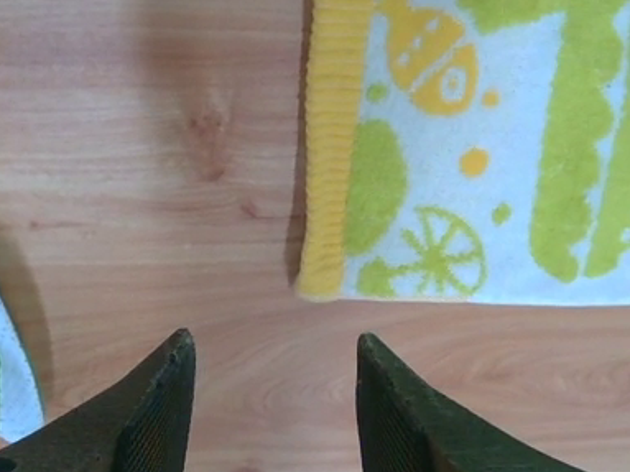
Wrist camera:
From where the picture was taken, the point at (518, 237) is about 26.5 cm away.
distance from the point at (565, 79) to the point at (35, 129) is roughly 18.5 cm
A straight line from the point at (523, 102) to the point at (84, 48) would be 15.3 cm long.
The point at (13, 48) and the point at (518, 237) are 19.8 cm apart.
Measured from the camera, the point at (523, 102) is 23.8 cm away.
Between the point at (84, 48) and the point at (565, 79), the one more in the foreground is the point at (84, 48).
